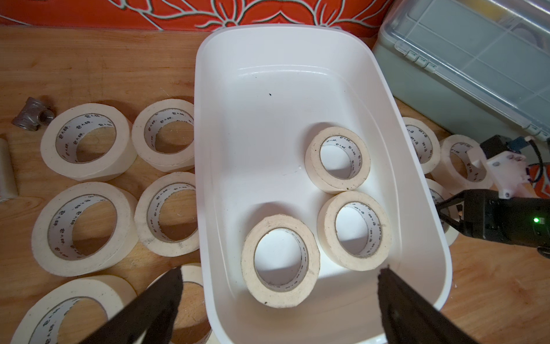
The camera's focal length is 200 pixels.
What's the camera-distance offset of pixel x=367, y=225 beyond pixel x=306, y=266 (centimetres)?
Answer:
6 centimetres farther.
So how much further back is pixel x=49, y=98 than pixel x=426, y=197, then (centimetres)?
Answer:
About 5 centimetres further away.
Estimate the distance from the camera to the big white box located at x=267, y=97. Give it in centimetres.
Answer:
Around 40 centimetres.
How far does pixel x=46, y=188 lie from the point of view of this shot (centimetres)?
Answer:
Pixel x=46, y=188 sits about 31 centimetres away.
